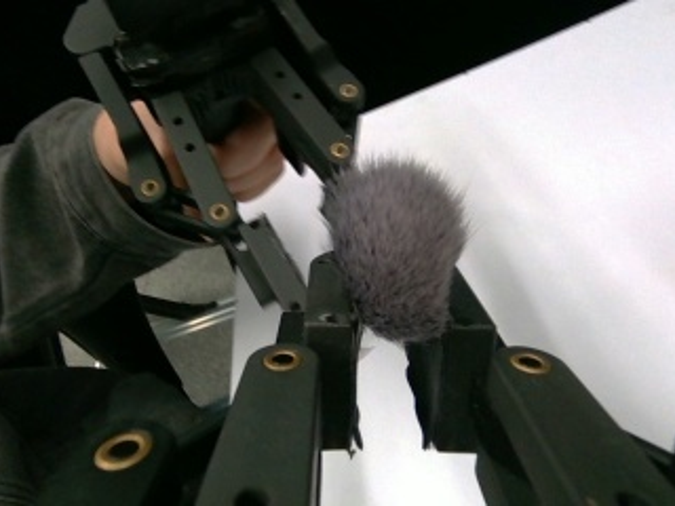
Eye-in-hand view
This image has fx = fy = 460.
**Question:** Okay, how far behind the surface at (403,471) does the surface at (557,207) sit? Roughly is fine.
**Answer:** 78 mm behind.

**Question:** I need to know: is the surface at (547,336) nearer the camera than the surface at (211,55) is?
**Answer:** no

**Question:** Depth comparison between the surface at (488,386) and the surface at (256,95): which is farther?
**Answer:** It's the surface at (256,95).

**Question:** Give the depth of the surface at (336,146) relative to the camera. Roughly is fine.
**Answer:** Depth: 157 mm.

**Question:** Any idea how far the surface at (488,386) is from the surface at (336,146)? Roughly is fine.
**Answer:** Close to 105 mm.

